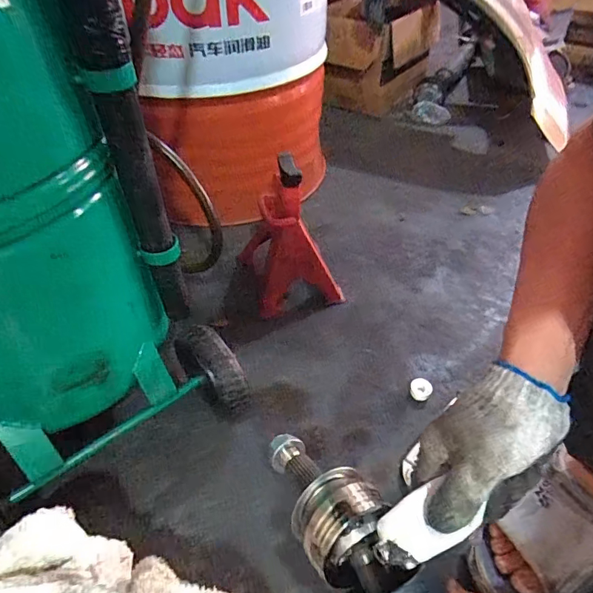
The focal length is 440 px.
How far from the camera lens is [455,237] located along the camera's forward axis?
1.028 m

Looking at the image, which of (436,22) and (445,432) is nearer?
(445,432)

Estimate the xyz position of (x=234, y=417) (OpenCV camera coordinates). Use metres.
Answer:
(-0.099, 0.192, 0.696)

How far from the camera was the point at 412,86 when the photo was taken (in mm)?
1579

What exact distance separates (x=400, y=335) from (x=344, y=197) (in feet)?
1.584

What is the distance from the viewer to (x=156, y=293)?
0.614m

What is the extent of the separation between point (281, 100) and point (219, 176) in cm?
21.2

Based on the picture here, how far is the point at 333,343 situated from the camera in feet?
2.682

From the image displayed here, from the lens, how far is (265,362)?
2.528ft

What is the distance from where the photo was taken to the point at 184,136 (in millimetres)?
900

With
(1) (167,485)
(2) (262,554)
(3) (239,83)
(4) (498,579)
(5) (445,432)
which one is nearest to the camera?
(5) (445,432)

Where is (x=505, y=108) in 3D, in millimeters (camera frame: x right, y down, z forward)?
(727, -654, 1524)

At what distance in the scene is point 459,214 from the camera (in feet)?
3.625

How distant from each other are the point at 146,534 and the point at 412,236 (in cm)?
79.8

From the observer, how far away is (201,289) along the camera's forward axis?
0.957m

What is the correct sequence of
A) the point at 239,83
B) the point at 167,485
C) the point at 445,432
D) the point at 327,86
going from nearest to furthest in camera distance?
1. the point at 445,432
2. the point at 167,485
3. the point at 239,83
4. the point at 327,86

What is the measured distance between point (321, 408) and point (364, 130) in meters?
1.160

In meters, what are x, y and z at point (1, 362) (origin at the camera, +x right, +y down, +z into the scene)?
(-0.321, 0.072, 0.478)

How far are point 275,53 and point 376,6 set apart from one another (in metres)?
0.635

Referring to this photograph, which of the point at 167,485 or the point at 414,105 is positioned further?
the point at 414,105

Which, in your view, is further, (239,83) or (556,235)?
(239,83)

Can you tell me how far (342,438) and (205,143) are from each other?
2.138 ft

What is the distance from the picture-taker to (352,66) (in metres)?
1.347
